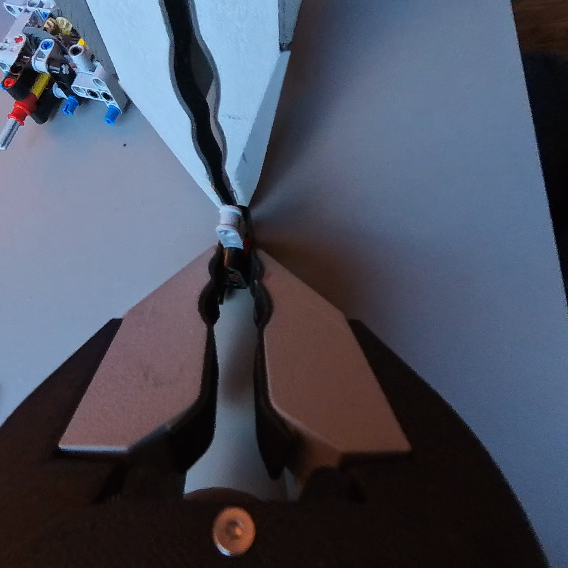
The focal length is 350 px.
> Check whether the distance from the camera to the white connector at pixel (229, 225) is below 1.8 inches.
No.
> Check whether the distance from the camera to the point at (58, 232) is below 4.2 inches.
No.
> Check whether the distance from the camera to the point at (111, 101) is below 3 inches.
No.
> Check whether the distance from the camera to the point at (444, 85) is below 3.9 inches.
No.
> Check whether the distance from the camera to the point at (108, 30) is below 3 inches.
No.
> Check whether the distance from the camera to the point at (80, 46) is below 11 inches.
Yes.
